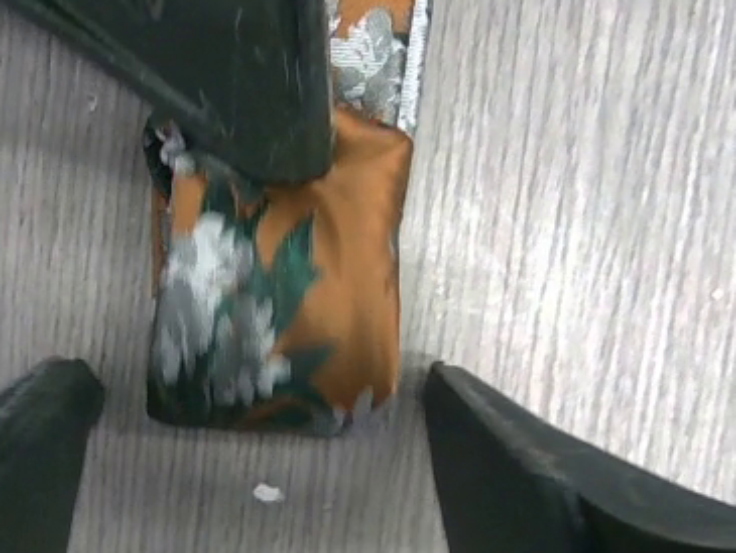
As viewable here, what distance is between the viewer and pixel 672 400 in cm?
16.3

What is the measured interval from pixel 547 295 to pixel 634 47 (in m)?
0.050

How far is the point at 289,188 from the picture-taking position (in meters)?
0.124

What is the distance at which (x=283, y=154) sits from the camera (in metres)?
0.118

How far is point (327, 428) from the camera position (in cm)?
13.2

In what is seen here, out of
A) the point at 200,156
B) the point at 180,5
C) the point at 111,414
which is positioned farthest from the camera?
the point at 111,414

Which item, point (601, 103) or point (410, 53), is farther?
point (601, 103)

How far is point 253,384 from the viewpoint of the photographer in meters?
0.127

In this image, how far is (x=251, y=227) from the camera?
0.410 ft

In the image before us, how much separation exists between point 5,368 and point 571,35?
12.5cm

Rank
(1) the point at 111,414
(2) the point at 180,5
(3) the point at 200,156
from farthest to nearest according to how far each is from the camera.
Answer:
(1) the point at 111,414
(3) the point at 200,156
(2) the point at 180,5

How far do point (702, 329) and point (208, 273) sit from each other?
9.9 cm

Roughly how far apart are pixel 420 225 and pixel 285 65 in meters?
0.053

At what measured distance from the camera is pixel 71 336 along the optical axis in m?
0.145

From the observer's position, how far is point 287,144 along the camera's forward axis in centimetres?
11.7

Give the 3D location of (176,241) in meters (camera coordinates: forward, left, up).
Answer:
(0.124, 0.031, 0.006)

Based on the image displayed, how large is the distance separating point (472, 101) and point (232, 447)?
0.264 feet

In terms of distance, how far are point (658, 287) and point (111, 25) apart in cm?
11.3

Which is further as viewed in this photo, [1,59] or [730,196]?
[730,196]

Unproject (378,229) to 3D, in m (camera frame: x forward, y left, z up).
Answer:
(0.128, -0.001, 0.008)

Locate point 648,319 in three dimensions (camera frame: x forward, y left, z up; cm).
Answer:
(16.1, -5.4, -0.9)

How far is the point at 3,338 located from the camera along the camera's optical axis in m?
0.144

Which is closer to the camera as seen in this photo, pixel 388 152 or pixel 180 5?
pixel 180 5
